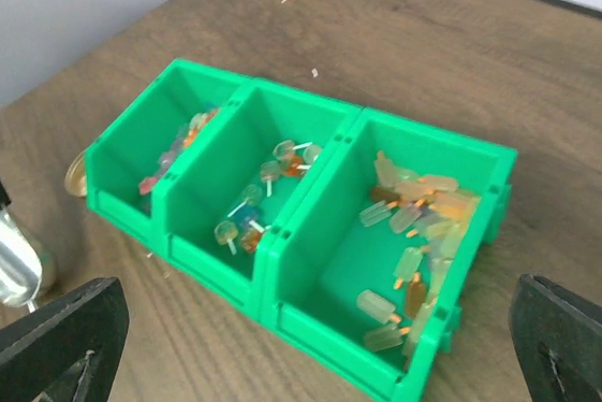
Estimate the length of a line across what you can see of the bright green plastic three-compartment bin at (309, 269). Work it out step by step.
Real size: about 18.3 cm
Edge pixels: (242, 310), (330, 99)
Size in the image = sqrt((330 - 242)^2 + (310 - 99)^2) = 229 px
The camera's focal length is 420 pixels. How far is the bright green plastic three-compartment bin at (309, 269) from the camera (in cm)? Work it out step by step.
Depth = focal length * real size / size in the image = 420 * 18.3 / 229 = 33.6 cm
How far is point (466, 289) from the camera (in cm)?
31.4
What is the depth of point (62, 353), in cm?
7.3
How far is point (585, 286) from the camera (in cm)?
29.3
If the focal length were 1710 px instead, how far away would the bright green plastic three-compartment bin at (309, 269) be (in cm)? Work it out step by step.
Depth = focal length * real size / size in the image = 1710 * 18.3 / 229 = 136.7 cm
